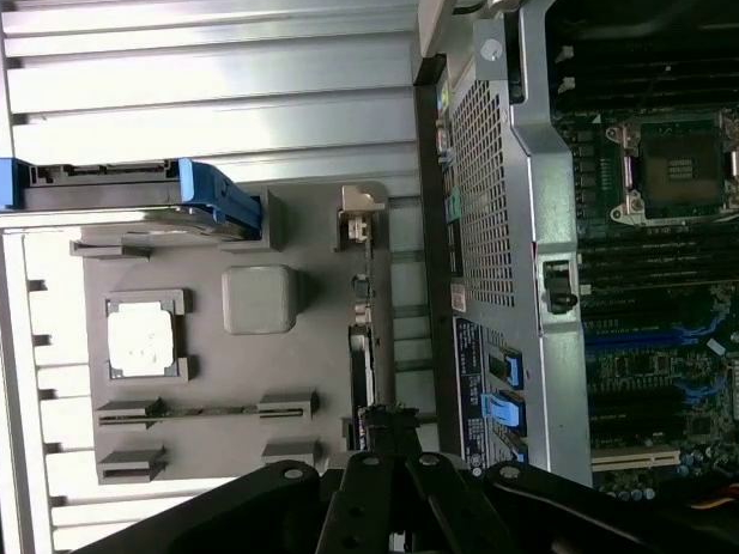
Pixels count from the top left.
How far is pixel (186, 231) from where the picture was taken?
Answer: ~9.2 in.
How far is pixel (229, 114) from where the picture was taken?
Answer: ~13.3 in.
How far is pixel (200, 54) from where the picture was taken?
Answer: ~13.3 in.
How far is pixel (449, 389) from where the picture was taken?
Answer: ~13.0 in.
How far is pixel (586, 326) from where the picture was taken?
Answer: ~13.0 in.
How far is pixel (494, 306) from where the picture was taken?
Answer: ~9.2 in.
